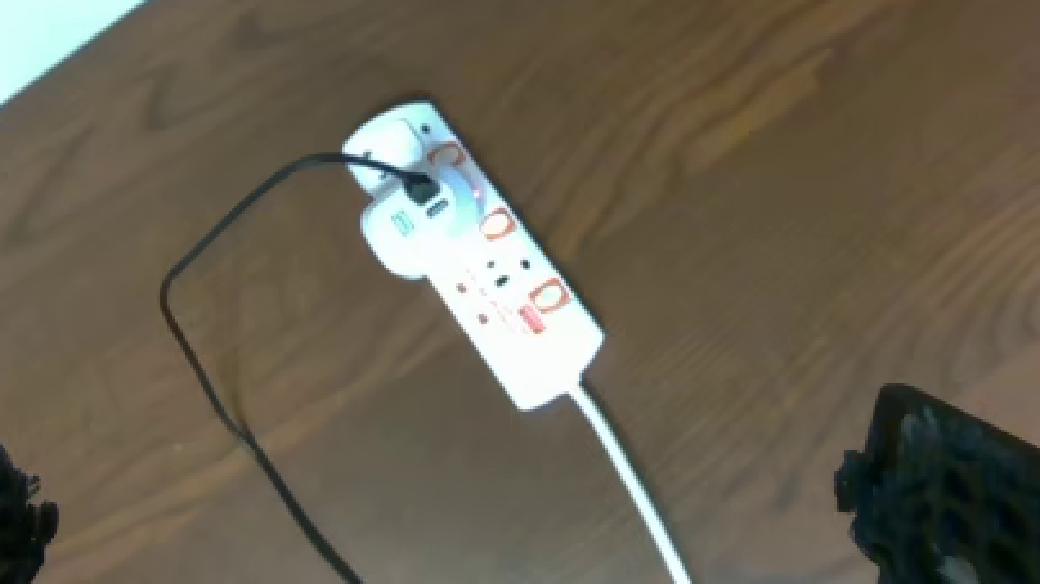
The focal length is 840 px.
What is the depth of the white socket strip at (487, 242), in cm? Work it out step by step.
Real size ≈ 6.6 cm
Edge pixels: (432, 282), (520, 219)
Apparent size = √((520 - 432)² + (282 - 219)²) = 108 px
Distance from the camera = focal length · real size / apparent size = 840 · 6.6 / 108 = 51.3 cm
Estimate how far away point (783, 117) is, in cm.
51.7
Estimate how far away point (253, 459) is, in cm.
53.1
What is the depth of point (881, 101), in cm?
50.7
